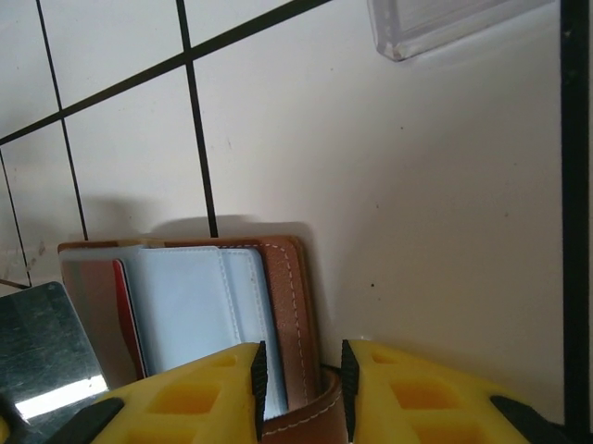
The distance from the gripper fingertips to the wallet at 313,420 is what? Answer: around 0.7 inches
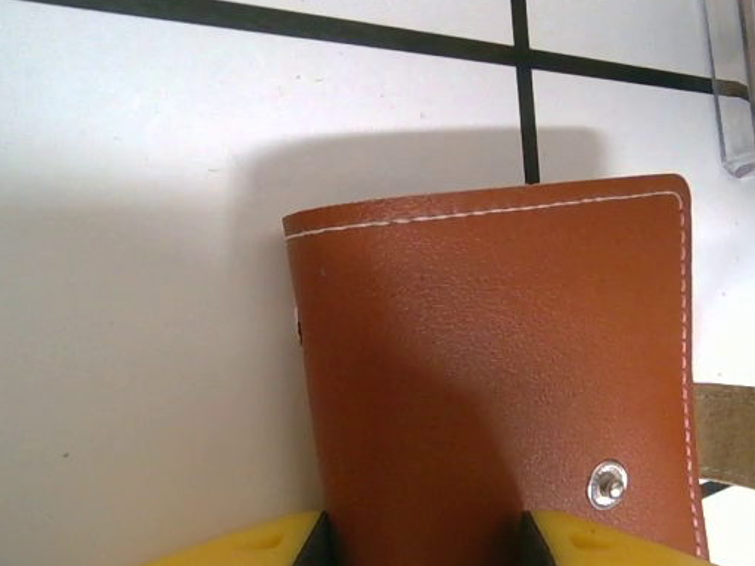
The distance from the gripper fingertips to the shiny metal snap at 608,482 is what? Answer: around 1.3 inches
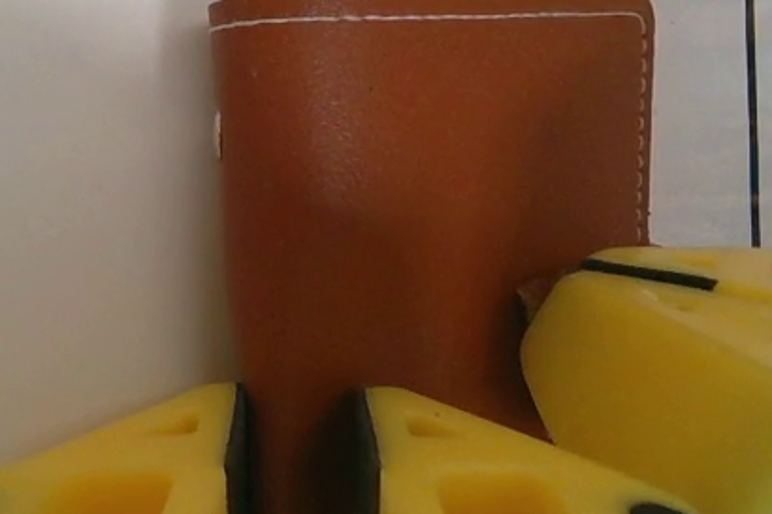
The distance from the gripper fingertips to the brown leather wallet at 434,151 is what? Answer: around 1.5 inches
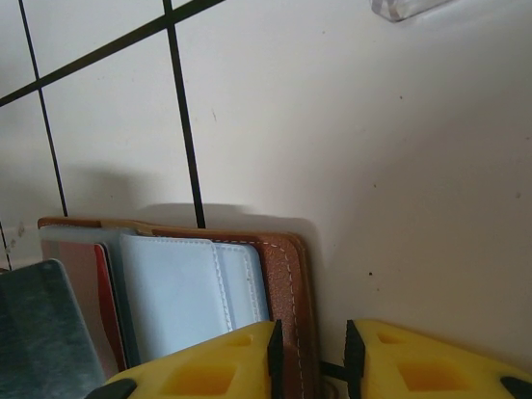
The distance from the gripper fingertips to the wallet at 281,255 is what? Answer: around 0.9 inches
